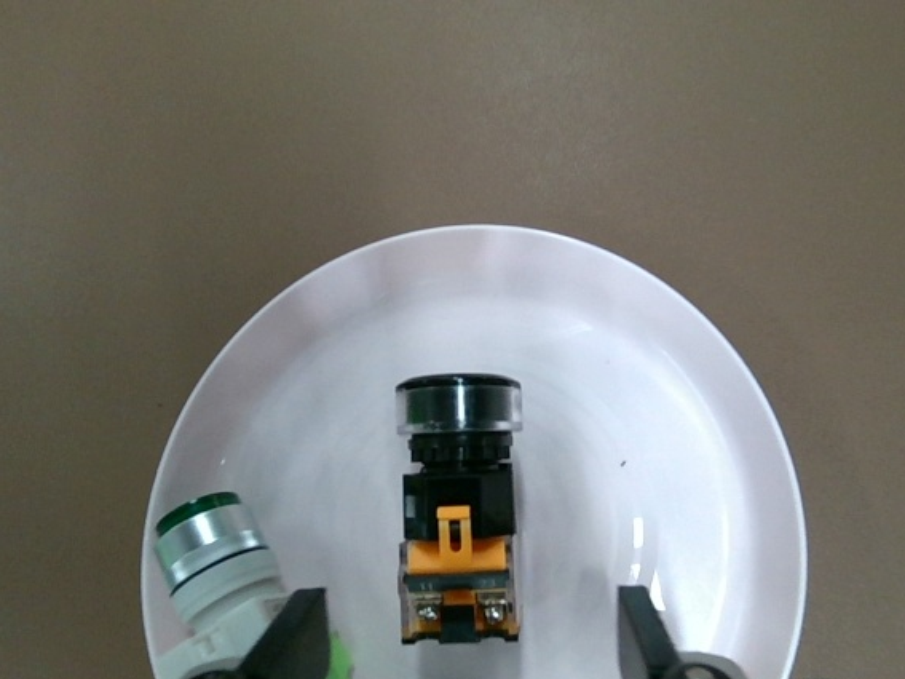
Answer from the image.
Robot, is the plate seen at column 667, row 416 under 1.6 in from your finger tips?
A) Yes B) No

B)

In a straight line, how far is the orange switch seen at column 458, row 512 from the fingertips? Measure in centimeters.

3.0 cm

